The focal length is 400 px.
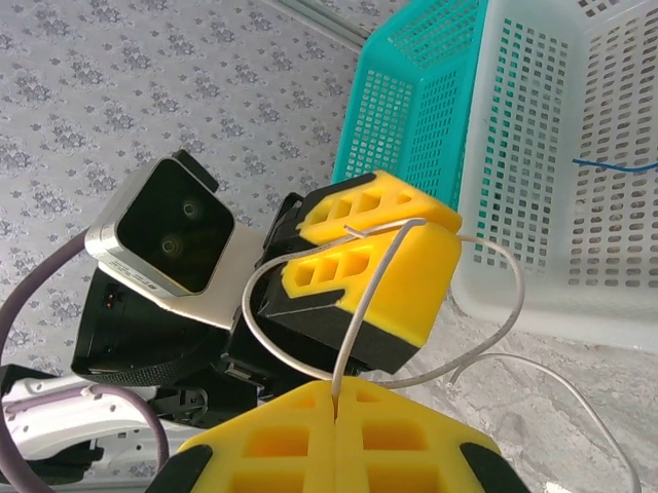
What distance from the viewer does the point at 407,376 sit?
52.6 centimetres

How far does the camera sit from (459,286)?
0.35m

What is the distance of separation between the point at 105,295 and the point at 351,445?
18.2cm

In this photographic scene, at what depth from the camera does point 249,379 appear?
168 millimetres

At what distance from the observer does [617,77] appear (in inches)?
14.53

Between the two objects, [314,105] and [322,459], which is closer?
[322,459]

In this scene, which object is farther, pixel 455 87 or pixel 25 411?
pixel 455 87

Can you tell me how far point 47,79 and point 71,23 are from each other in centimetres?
10.6

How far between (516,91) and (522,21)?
75 millimetres

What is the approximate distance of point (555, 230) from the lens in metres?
0.38

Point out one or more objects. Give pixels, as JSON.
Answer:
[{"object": "blue strand", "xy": [628, 169]}, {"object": "pale cable", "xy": [360, 308]}]

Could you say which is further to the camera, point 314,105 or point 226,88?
point 314,105

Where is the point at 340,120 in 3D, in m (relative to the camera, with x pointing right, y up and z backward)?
(0.024, 0.290, -0.919)

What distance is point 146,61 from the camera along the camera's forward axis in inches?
28.63

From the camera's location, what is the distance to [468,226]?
35.8 cm

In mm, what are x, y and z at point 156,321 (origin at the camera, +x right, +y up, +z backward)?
(-91, -39, -209)

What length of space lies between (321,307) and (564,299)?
12.78 inches

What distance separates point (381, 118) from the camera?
63.5cm
